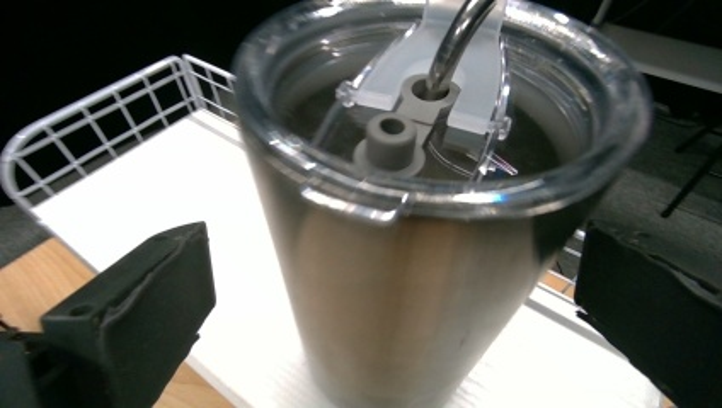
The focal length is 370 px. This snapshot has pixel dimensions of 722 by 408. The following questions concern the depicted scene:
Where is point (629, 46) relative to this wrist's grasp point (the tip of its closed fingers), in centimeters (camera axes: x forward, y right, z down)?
(121.9, 96.6, -57.7)

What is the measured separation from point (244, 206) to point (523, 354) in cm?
20.1

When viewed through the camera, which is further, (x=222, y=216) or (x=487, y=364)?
(x=222, y=216)

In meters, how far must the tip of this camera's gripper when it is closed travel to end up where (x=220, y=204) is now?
0.189

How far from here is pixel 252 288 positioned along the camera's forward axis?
0.735 ft

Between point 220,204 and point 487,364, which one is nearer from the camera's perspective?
point 487,364

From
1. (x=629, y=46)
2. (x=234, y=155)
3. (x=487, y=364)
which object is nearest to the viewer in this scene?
(x=487, y=364)

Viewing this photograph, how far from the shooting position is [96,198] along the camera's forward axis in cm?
26.9

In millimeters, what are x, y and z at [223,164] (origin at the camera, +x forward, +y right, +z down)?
(294, -108, -32)

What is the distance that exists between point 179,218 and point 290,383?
140mm

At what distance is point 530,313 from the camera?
21.6cm

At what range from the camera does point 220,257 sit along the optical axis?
9.38 inches

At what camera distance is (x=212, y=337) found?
20.4 centimetres

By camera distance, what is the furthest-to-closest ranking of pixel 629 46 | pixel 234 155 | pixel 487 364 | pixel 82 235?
pixel 629 46 → pixel 234 155 → pixel 82 235 → pixel 487 364

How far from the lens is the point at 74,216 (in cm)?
25.8

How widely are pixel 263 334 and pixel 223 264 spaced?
0.181 ft

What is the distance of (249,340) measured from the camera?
20.3cm

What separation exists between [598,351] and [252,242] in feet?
0.704

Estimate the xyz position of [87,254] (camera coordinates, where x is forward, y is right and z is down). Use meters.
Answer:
(0.238, -0.177, 0.033)

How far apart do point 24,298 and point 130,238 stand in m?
0.323

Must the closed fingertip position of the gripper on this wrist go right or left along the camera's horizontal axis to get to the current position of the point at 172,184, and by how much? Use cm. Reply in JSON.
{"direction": "left", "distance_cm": 15.1}

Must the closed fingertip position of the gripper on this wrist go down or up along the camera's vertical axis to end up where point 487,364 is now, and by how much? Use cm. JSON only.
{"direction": "down", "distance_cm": 8.0}

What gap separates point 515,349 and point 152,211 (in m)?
0.251

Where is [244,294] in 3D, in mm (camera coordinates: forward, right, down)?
(221, -69, 55)

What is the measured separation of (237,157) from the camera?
0.981 feet

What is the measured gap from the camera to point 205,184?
0.279 meters

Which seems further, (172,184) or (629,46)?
(629,46)
